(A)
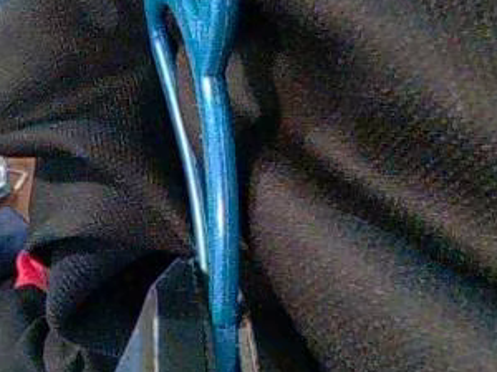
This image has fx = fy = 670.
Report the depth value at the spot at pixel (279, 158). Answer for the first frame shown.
approximately 8.8 cm
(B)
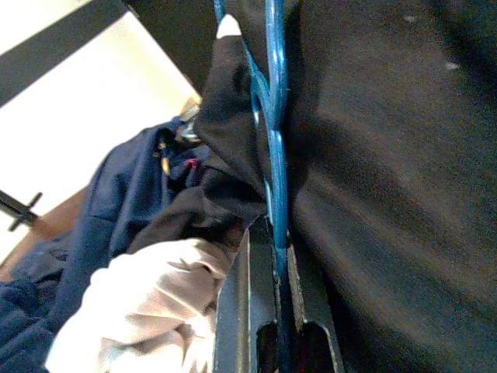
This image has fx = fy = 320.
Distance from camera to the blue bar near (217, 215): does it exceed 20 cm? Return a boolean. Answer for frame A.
false
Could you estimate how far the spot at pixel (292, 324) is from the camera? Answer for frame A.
approximately 8.3 cm
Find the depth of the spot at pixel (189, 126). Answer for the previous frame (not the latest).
approximately 9.5 cm
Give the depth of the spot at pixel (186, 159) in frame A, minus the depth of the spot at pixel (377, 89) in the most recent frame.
2.4 cm
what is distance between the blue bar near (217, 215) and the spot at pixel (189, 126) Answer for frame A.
approximately 1.7 cm
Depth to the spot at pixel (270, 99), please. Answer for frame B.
approximately 8.5 cm
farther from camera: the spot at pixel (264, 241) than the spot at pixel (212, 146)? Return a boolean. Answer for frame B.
false
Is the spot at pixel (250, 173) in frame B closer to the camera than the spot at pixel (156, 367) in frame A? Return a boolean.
false
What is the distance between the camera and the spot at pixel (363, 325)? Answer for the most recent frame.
approximately 7.1 cm
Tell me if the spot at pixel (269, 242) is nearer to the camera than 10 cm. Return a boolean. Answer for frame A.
true
